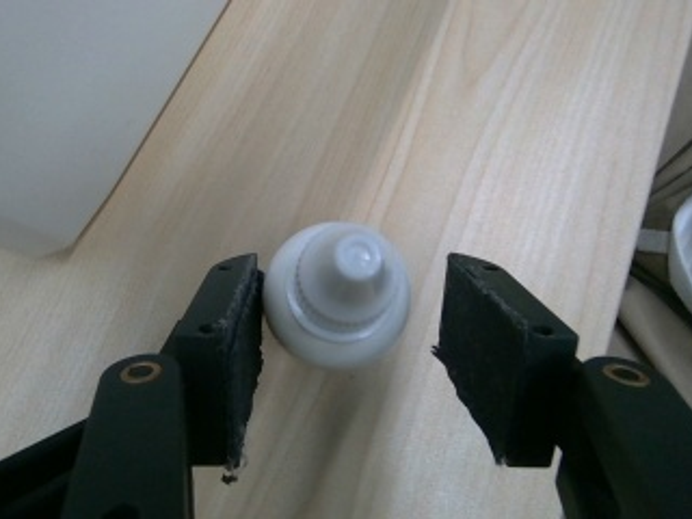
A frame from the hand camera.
### Let me know whether the surface at (420,208) is farther from the camera than 10 cm.
yep

### Let me know whether the small white dropper bottle at (338,295) is farther from the camera than 5 cm.
yep

### Let me know whether the surface at (420,228) is farther from the camera than 20 cm.
nope

### Let me know whether the surface at (682,290) is farther from the camera than 40 cm.
nope

### Let me know whether the surface at (347,215) is farther from the camera than 6.4 cm.
yep

